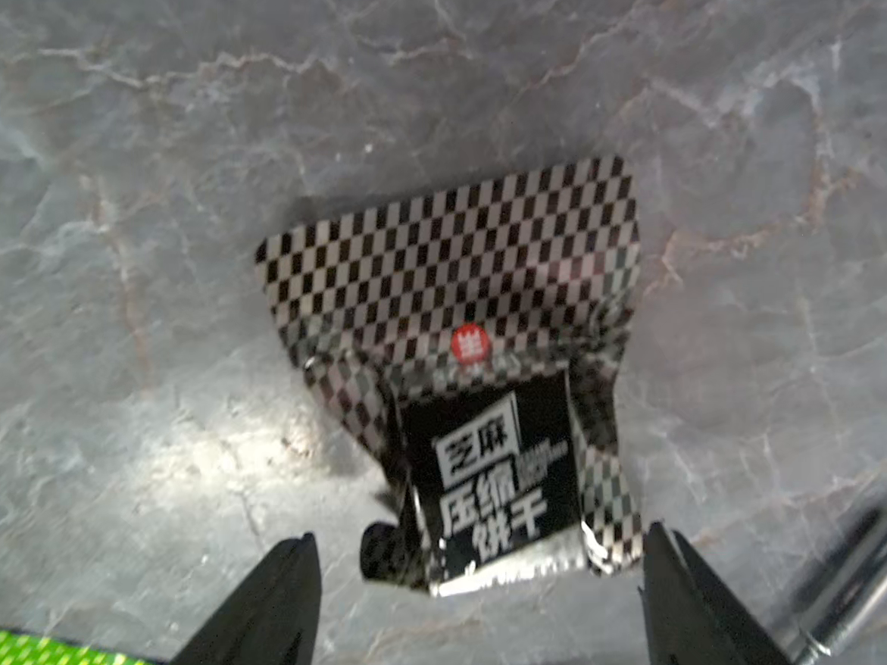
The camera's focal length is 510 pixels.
**Question:** Given the gripper's current pointing direction, how far ahead of the fingertips is the metal shaft at pixel (x=858, y=590)?
**Answer:** ~0.7 inches

**Question:** does the gripper's pointing line pass within 2 inches of the metal shaft at pixel (x=858, y=590)
**Answer:** Nope

